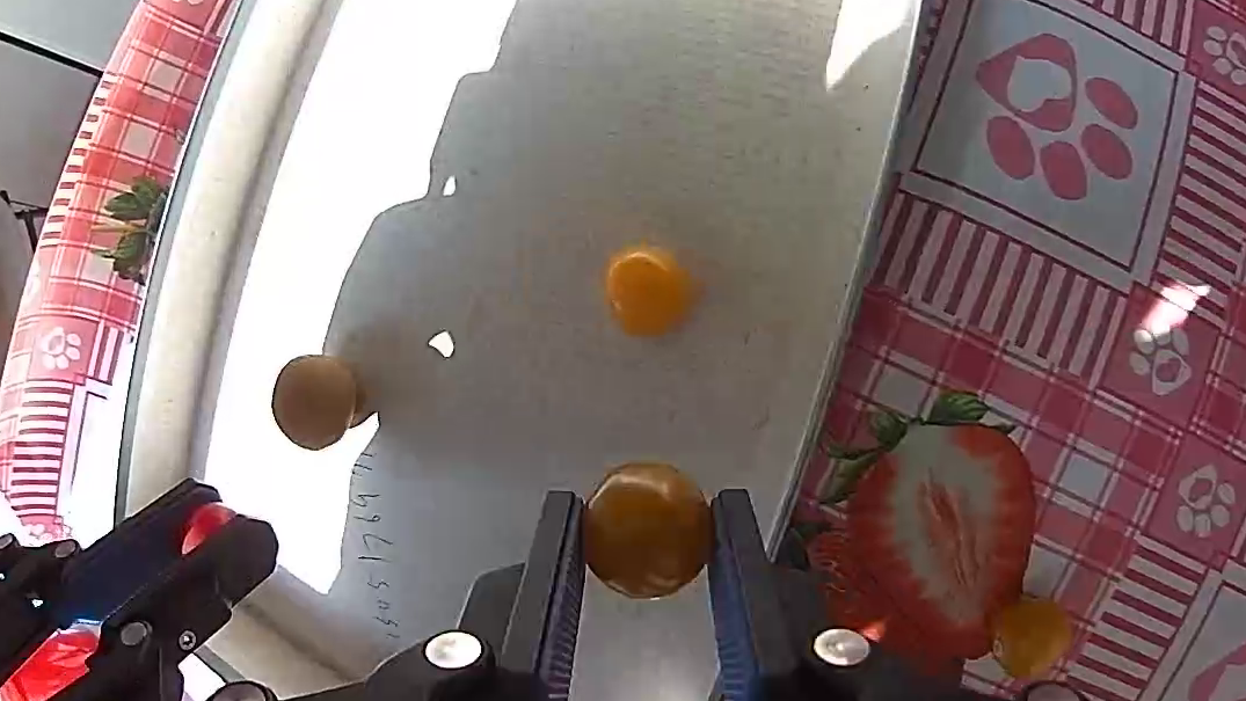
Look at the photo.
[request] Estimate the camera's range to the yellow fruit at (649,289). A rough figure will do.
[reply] ~0.17 meters
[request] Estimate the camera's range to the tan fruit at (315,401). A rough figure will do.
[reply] ~0.19 meters
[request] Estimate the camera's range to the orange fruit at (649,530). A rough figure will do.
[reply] ~0.11 meters
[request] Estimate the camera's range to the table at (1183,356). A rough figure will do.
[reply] ~0.14 meters
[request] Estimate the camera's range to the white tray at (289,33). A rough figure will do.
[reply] ~0.22 meters
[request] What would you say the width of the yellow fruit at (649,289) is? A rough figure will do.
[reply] ~0.02 meters
